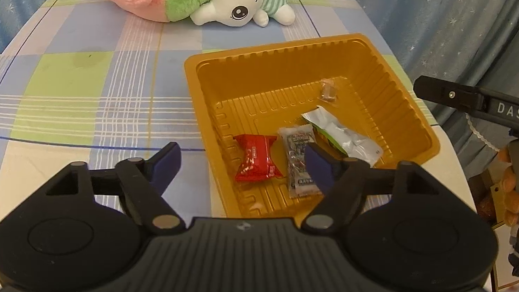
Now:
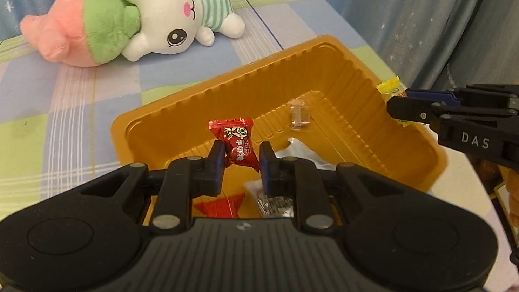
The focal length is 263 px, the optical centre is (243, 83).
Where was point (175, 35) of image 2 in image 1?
[238, 11]
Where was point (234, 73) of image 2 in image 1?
[285, 44]
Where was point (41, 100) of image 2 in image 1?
[108, 41]
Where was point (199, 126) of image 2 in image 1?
[250, 80]
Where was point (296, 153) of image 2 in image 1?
[321, 117]
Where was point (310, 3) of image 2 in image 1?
[351, 12]
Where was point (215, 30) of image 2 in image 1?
[270, 15]
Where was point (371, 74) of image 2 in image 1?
[390, 71]
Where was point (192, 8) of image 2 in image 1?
out of view
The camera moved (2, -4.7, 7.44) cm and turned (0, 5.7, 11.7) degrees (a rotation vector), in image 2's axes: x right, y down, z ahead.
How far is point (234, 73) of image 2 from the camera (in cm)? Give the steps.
In image 1: (285, 44)
Lens distortion: small
Without the rotation = (285, 44) rotated by (0, -5.7, -11.7) degrees = (250, 39)
Disparity in y = 39 − 73 = -34 px
Pixels from centre = 39 − 83 = -44 px
Depth = (focal length × move down − pixels from centre × move ahead) / disparity = (263 × (-4.7) − (-44) × 7.44) / (-34) = (-1236.1 − (-327.36)) / (-34) = -908.74 / (-34) = 26.7 cm
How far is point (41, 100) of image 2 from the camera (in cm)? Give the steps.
In image 1: (108, 41)
Lens distortion: too large to triangulate
Estimated depth ≈ 31.1 cm
